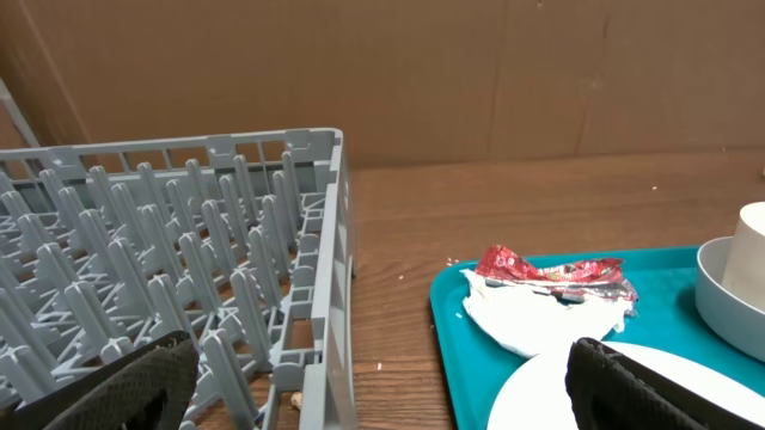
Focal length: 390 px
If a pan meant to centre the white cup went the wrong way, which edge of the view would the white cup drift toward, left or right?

right

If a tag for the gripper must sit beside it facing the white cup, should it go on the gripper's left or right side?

right

